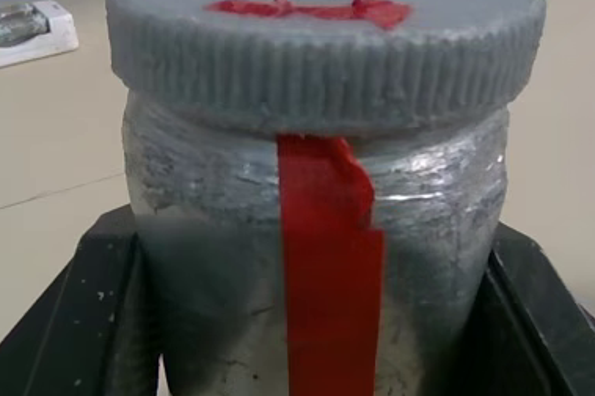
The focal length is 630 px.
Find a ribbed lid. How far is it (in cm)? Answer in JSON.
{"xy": [292, 74], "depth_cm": 5.4}
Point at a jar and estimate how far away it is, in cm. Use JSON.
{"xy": [415, 95], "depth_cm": 5.5}
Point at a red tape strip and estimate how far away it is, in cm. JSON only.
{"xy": [335, 252], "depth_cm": 5.9}
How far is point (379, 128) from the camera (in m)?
0.056
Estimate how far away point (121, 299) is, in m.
0.065
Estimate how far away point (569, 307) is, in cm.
6.4
